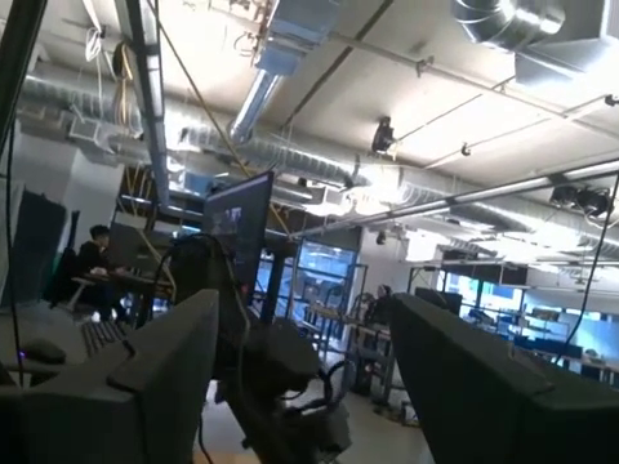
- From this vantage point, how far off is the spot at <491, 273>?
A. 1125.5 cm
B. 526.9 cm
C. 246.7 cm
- B
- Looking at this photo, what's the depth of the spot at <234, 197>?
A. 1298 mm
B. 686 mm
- A
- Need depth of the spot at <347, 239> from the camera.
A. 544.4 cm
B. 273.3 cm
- A
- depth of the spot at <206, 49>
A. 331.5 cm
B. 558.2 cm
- A
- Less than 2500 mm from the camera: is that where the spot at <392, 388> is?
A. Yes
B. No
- B
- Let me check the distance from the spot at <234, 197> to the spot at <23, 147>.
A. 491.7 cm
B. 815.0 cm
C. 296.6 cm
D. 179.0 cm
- A
